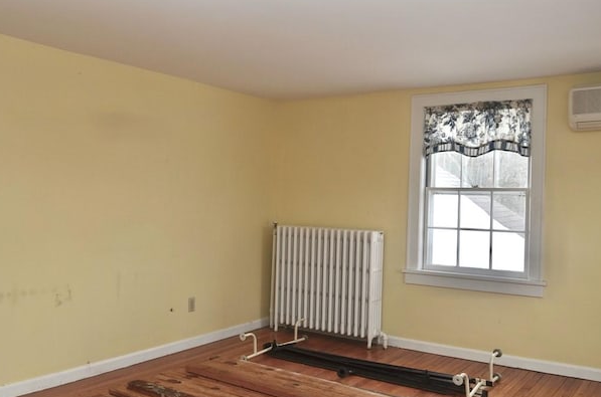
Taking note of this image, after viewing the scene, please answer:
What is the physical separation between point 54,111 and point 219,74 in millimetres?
1324

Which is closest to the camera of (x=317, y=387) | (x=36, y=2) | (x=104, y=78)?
(x=36, y=2)

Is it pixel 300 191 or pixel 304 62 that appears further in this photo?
pixel 300 191

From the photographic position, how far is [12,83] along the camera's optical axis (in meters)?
3.50

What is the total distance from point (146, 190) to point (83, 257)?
2.44 feet

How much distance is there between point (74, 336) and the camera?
3.89 meters

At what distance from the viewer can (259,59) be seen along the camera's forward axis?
3.98 metres

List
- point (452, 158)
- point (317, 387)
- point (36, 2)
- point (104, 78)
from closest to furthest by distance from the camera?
point (36, 2) < point (317, 387) < point (104, 78) < point (452, 158)

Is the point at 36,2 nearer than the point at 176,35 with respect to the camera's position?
Yes

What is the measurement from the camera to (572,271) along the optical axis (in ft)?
13.9

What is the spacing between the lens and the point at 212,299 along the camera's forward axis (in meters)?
5.04

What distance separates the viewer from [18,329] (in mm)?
3555

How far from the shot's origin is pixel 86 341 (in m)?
3.96

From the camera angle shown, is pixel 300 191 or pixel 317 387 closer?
pixel 317 387

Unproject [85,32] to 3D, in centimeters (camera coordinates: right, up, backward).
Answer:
(-132, 101, -338)

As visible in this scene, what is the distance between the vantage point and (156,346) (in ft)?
14.8

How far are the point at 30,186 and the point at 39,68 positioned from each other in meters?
0.78

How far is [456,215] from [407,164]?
0.62 metres

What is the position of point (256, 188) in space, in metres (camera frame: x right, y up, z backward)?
(-0.44, 0.10, -5.54)

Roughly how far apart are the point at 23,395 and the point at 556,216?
3982 mm

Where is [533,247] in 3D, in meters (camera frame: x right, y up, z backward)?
(1.82, -0.39, -4.38)

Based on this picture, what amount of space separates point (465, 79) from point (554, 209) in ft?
4.05

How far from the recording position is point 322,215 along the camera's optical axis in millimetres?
5437
